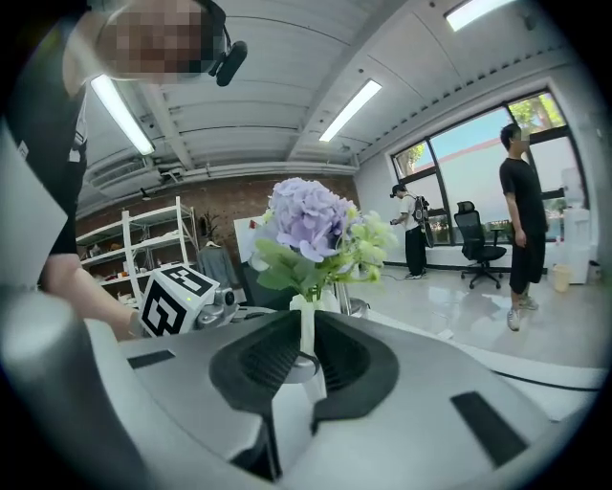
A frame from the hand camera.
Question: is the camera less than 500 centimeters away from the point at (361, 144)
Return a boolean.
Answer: true

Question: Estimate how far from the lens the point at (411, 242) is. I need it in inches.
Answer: 86.8 inches

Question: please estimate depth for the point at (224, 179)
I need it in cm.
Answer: 246.5 centimeters

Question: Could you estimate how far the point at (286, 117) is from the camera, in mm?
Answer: 1743 millimeters

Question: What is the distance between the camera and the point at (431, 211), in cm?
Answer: 232.7 centimeters

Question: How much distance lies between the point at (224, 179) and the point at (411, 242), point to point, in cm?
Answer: 367.4 centimeters

